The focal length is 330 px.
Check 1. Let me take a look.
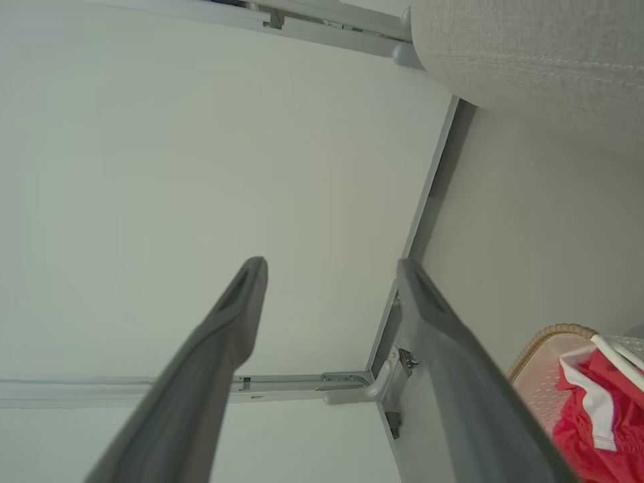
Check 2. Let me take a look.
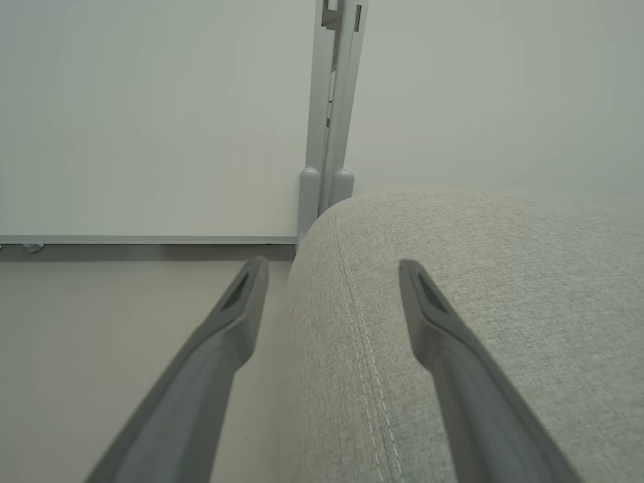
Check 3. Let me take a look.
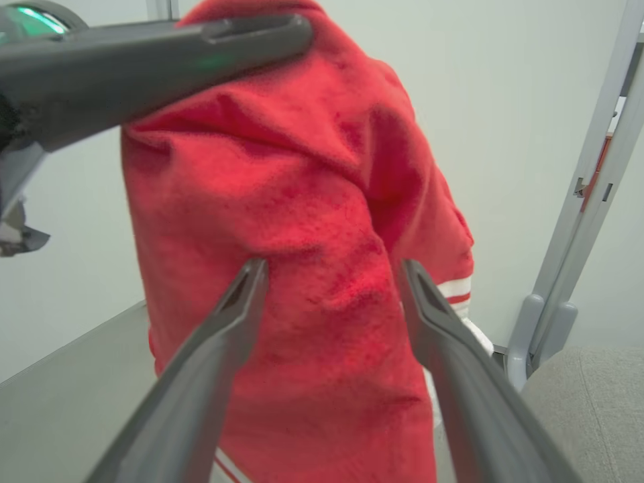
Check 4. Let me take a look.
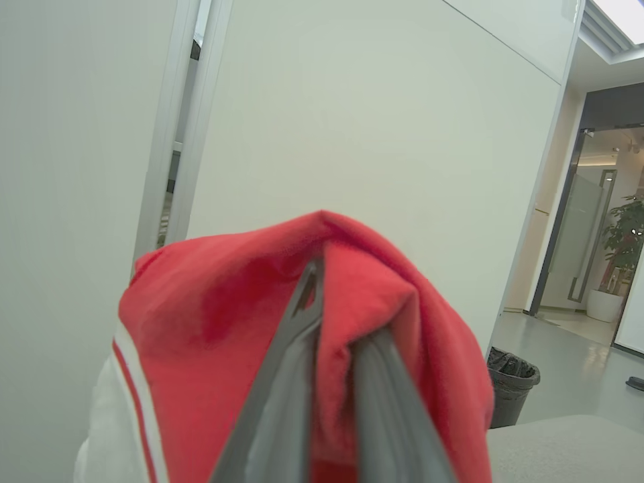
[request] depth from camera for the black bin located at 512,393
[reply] 1063 mm
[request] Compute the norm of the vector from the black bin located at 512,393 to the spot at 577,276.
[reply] 3849 mm
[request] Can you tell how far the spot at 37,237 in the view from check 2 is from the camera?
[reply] 628 mm
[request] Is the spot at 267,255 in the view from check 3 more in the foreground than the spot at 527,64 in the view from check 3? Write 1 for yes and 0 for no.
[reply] 1
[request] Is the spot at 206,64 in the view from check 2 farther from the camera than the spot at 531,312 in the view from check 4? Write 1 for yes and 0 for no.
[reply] 0
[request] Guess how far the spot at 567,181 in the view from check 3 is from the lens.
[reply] 629 mm
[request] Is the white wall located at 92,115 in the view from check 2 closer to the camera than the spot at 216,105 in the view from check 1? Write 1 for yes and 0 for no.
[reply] 1
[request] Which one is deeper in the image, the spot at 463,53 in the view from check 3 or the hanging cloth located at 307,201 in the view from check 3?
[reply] the spot at 463,53 in the view from check 3
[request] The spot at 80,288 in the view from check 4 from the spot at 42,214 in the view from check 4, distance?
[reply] 135 mm
